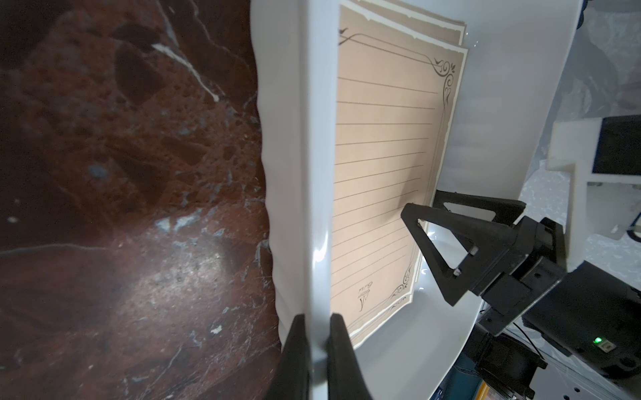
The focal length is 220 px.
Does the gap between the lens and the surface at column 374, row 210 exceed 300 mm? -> nope
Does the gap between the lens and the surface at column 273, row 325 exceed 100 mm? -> yep
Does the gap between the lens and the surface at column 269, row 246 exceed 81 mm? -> yep
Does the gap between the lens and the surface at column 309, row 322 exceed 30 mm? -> yep
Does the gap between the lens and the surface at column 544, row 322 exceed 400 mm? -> nope
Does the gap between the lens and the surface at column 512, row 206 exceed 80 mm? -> yep
